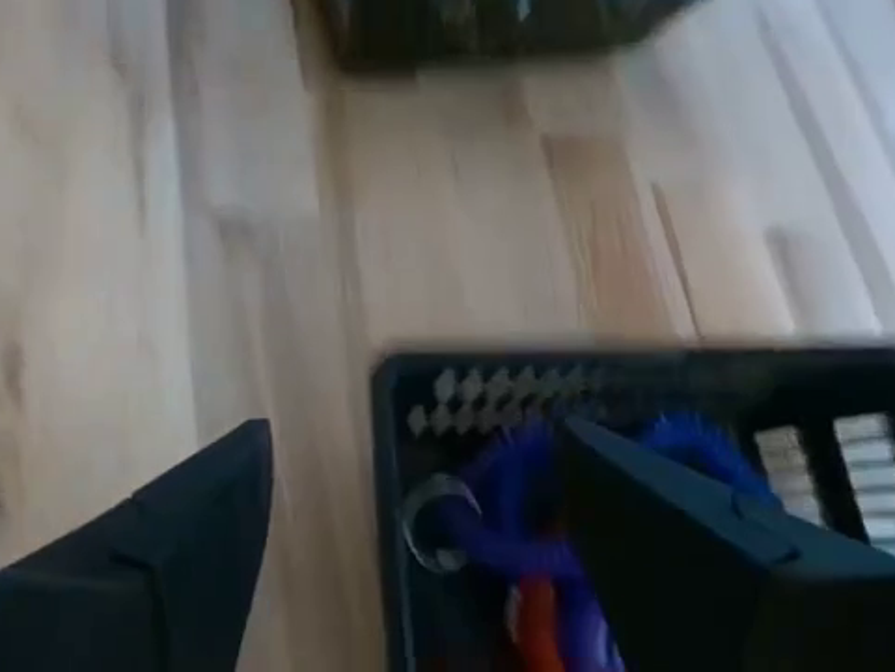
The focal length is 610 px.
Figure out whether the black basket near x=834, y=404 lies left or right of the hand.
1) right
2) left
1

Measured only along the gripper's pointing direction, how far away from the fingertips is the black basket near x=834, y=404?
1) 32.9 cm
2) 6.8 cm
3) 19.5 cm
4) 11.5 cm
2

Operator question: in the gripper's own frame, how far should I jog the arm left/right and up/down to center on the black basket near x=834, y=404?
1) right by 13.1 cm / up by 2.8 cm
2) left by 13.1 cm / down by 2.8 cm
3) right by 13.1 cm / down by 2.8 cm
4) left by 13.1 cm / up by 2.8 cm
3

